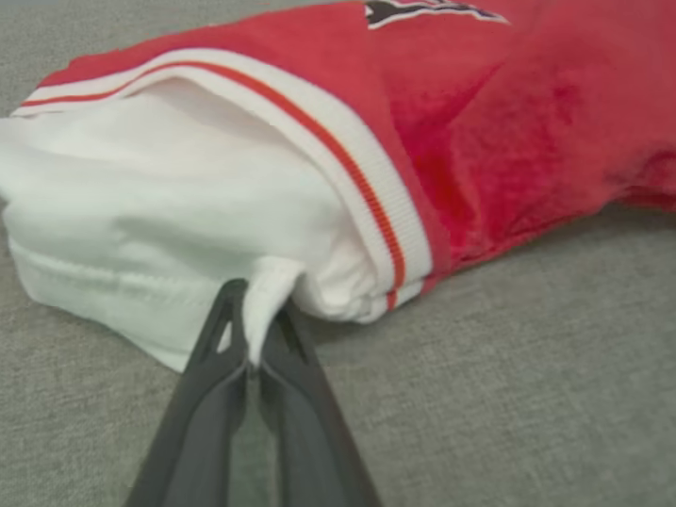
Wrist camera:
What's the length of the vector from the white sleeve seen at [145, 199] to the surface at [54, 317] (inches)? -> I get 1.9 inches.
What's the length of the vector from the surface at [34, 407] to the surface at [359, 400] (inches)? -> I get 3.0 inches.
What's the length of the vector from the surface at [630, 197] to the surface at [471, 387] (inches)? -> I get 2.5 inches.
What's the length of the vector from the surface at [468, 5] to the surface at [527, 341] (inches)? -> I get 4.2 inches.
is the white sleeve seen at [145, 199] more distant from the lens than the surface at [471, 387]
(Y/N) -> N.
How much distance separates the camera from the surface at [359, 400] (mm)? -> Its depth is about 107 millimetres.
